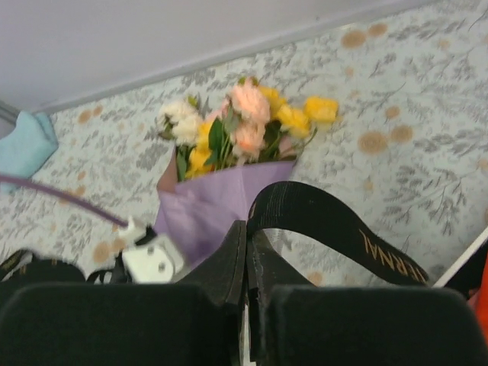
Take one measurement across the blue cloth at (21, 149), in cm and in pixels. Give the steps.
Real size ≈ 16.6 cm
Opposite edges: (2, 173), (49, 118)
Apparent size = √((49 − 2)² + (173 − 118)²) = 72 px
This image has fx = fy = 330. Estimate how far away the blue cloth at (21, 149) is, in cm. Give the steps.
Distance = focal length × real size ÷ apparent size = 330 × 16.6 ÷ 72 = 76.1 cm
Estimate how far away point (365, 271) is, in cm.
41.4
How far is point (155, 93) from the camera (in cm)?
70.1
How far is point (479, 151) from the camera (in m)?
0.413
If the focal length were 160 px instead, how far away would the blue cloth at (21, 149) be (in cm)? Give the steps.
Distance = focal length × real size ÷ apparent size = 160 × 16.6 ÷ 72 = 36.9 cm
